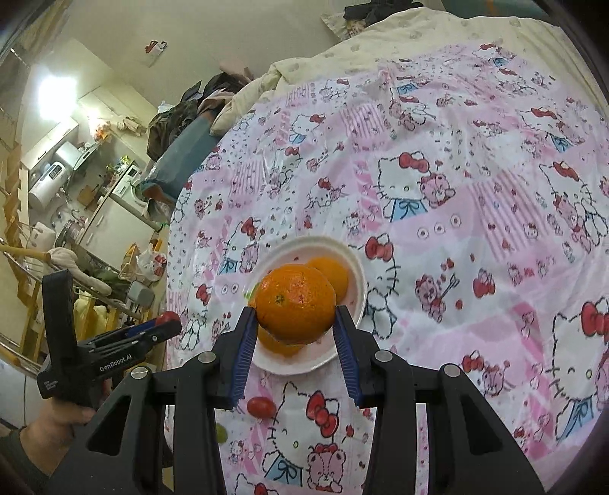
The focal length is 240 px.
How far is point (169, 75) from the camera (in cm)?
110.4
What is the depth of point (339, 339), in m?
0.10
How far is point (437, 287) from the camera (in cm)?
21.8
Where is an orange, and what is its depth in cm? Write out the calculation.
Position in the image: (335, 272)
Edge pixels: (318, 257), (346, 292)
Apparent span = sqrt((346 - 318)^2 + (292 - 257)^2) = 45 px
True span: about 5.4 cm
Distance = focal length * true span / apparent span = 240 * 5.4 / 45 = 28.8 cm
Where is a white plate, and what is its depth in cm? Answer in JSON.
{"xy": [299, 249], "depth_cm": 35.8}
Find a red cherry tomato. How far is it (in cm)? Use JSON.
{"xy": [261, 408], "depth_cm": 24.5}
